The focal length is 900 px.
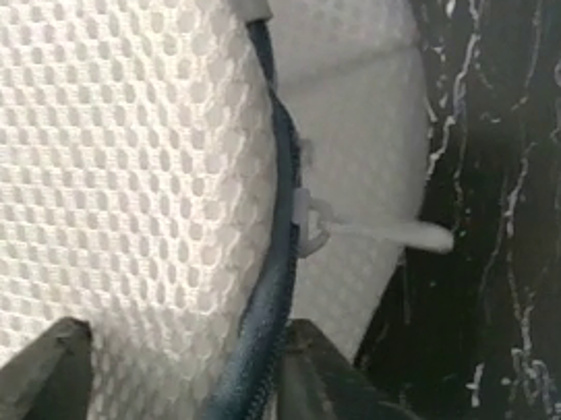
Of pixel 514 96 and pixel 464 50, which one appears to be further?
pixel 464 50

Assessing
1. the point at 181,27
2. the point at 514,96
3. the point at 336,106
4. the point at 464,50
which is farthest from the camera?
the point at 464,50

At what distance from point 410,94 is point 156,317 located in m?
0.064

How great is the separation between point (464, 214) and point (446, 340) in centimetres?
5.1

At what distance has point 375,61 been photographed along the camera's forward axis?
6.27 inches

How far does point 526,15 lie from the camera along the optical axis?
33.8 cm

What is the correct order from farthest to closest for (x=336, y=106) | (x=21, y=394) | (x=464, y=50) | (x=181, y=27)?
1. (x=464, y=50)
2. (x=336, y=106)
3. (x=181, y=27)
4. (x=21, y=394)

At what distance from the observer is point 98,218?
0.478 ft

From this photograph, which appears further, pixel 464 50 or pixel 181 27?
pixel 464 50

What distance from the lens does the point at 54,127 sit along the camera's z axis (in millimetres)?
148

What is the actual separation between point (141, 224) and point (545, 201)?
205 millimetres

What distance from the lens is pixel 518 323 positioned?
32.0cm

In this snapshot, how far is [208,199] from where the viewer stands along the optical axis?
0.134m

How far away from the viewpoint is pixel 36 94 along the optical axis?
0.149 metres

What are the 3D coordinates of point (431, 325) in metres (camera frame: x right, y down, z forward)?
(0.062, 0.048, 0.376)

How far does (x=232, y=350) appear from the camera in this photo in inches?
5.31

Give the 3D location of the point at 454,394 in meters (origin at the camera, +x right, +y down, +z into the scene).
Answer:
(0.067, 0.072, 0.354)

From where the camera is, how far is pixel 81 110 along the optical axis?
0.145m

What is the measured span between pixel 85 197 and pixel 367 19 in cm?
5.7

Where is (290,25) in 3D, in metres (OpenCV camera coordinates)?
(0.001, -0.030, 0.149)

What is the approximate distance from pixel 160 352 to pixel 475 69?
0.262m

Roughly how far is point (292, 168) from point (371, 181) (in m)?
0.029
